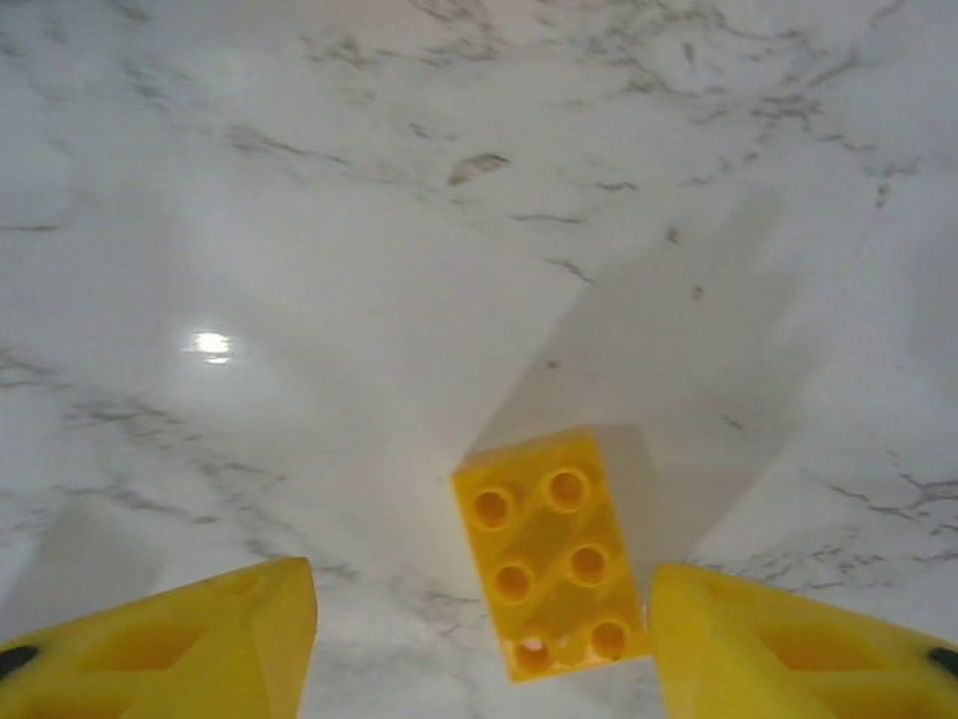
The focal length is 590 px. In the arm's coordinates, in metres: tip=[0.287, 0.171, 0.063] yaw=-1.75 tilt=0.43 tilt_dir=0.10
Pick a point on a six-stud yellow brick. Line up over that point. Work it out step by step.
Six-stud yellow brick: pixel (557, 550)
Going straight down, the gripper lands at: (501, 534)
Gap right in the picture ≈ 0.012 m
Gap up in the picture ≈ -0.004 m
Picture right, in the arm's axes = (cos(yaw), sin(yaw)) = (cos(-1.75), sin(-1.75)) = (-0.178, -0.984)
Picture up, in the arm's axes = (-sin(yaw), cos(yaw)) = (0.984, -0.178)
Move = gap right × picture right + gap up × picture up = 0.012 × (-0.178, -0.984) + (-0.004) × (0.984, -0.178) = (-0.006, -0.011) m
New position = tip + move = (0.287, 0.171) + (-0.006, -0.011) = (0.281, 0.160) m
Distance to move = √((-0.006)² + (-0.011)²) = 0.013 m
Lined up before the move (within 0.02 m)? 0.013 < 0.02, so yes
